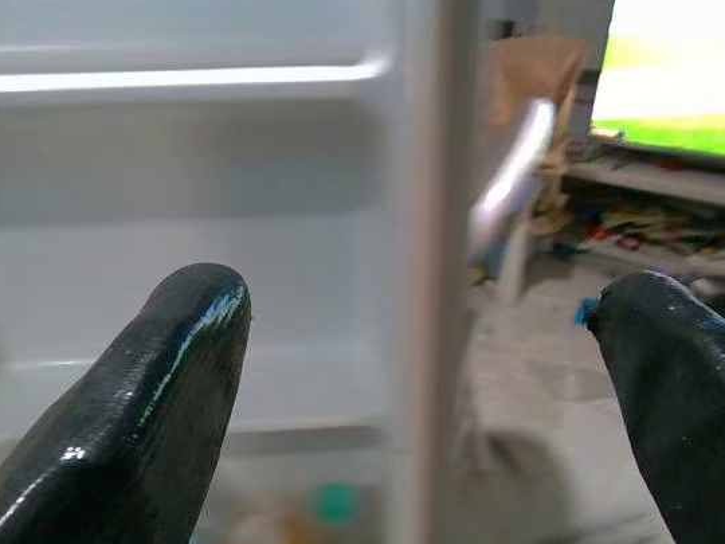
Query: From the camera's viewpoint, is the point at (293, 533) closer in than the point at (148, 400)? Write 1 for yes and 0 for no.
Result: 0
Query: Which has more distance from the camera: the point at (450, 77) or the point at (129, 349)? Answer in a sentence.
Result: In terms of distance to the camera, between the point at (129, 349) and the point at (450, 77) the larger belongs to the point at (450, 77).
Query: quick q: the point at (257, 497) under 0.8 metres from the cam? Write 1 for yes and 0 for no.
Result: 1
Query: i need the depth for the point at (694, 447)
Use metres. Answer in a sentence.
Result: From the lens, the point at (694, 447) is about 0.072 metres away.
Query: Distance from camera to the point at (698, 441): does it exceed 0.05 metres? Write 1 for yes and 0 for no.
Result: 1
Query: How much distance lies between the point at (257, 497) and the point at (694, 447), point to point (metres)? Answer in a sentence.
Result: The distance from the point at (257, 497) to the point at (694, 447) is 0.386 metres.
